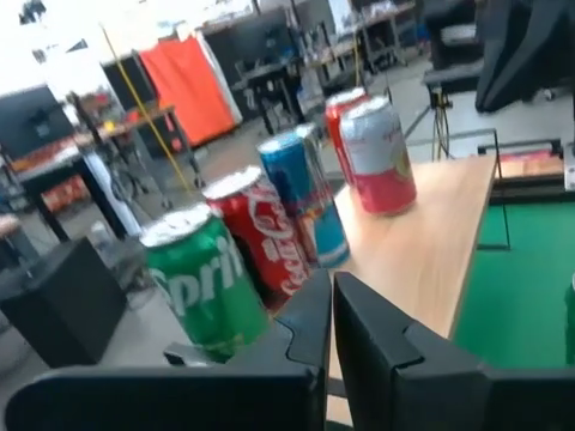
camera-to-point (545, 194) distance = 0.61 metres
point (92, 132) depth estimate = 3.05 metres
point (545, 194) ↔ point (36, 78) distance = 5.07 metres
d(point (222, 406), point (347, 22)) = 5.67 metres
